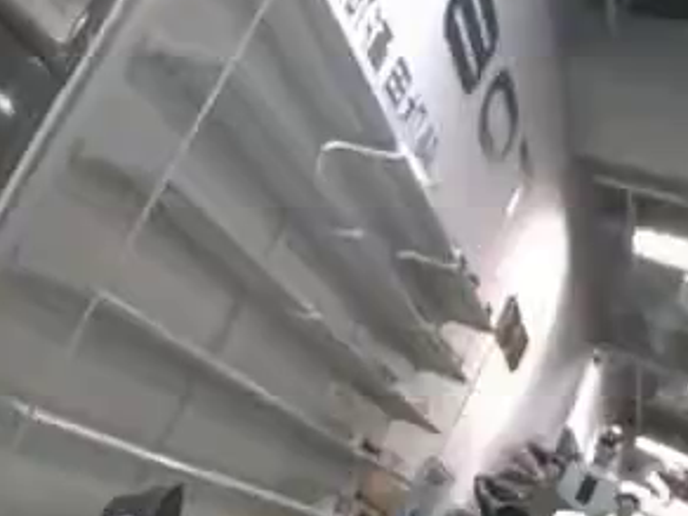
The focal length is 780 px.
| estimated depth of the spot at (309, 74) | 236.2 cm |
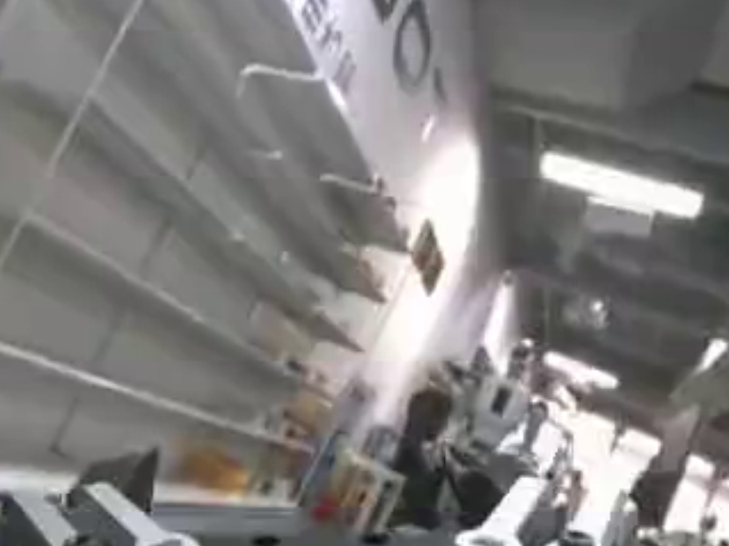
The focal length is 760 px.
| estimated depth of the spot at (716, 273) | 720.5 cm |
